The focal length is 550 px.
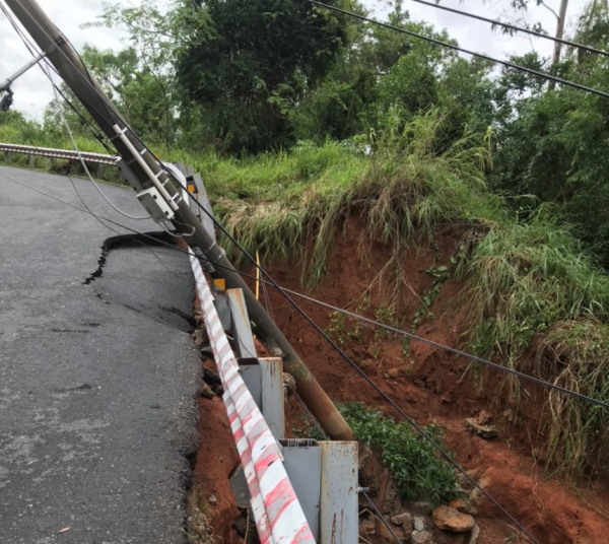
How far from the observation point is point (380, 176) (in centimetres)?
810

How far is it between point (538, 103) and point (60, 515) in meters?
9.62

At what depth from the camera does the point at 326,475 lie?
2.70 m

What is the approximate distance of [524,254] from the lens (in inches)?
267

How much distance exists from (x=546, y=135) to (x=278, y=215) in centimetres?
480

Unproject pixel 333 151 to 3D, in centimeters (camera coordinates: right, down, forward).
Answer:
(57, -237, 1088)

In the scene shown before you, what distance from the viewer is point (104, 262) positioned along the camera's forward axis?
23.5ft

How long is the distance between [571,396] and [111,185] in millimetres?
10687

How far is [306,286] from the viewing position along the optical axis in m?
8.39

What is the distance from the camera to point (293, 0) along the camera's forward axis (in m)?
14.0

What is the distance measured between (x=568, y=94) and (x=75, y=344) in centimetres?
820

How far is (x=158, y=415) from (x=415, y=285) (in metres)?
4.66

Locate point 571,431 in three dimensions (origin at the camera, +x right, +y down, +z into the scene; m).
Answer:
(2.74, 1.64, 5.66)

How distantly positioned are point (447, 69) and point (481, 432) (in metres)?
13.7

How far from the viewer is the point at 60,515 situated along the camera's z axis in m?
2.91

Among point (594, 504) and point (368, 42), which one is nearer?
point (594, 504)

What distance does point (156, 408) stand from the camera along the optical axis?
160 inches

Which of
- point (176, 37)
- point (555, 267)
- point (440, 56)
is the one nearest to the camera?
point (555, 267)

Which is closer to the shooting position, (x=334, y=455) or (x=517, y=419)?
(x=334, y=455)

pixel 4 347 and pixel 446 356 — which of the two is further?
pixel 446 356

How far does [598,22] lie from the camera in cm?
1178

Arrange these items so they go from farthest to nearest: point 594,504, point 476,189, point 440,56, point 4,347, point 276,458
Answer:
point 440,56, point 476,189, point 594,504, point 4,347, point 276,458

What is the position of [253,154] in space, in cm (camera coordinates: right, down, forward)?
(-135, -308, 1454)
